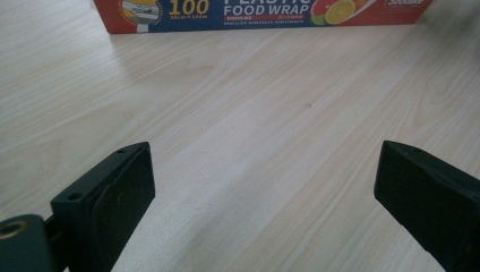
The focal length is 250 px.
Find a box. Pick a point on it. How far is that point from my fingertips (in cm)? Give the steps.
Where the fingertips would meet: at (261, 152), depth ~ 11.4 cm
Box: at (130, 16), depth ~ 21.9 cm
Forward = object depth - fingertip depth = 21.9 - 11.4 = 10.5 cm
Right of the fingertips ~ -10.8 cm
Down from the fingertips ~ -11.5 cm
Total distance = sqrt(forward**2 + right**2 + down**2) = sqrt(10.5**2 + (-10.8)**2 + (-11.5)**2) = 19.0 cm
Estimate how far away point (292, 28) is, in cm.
25.9
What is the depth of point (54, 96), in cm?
19.4
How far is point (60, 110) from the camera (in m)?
0.189
